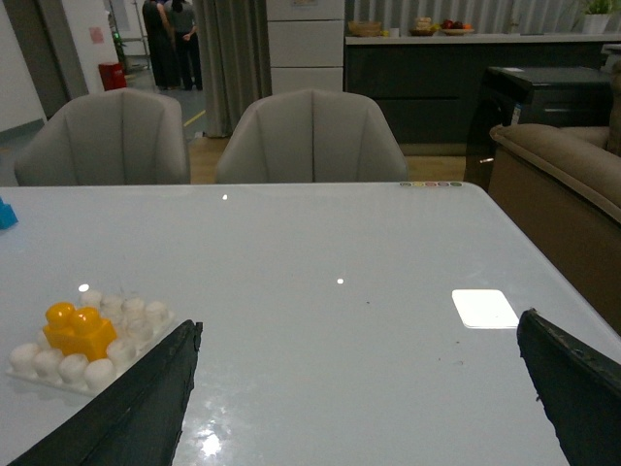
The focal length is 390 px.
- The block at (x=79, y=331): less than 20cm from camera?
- no
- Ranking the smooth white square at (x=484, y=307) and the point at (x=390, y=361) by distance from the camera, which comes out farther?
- the smooth white square at (x=484, y=307)
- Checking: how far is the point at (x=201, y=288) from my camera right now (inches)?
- roughly 21.9in
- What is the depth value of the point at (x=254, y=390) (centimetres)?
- roughly 39.9cm
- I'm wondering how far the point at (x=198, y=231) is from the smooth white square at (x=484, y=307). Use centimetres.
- roughly 49.1cm
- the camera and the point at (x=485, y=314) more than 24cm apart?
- yes
